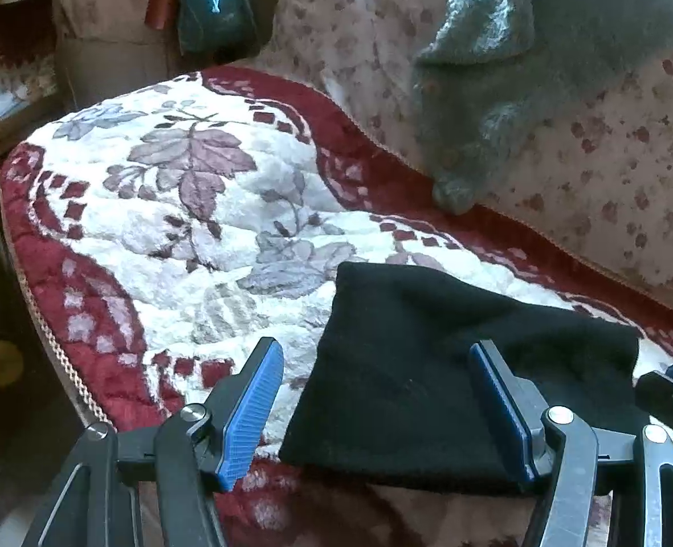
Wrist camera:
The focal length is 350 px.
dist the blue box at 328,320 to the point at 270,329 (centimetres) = No blue box in this image.
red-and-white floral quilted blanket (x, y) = 163,230
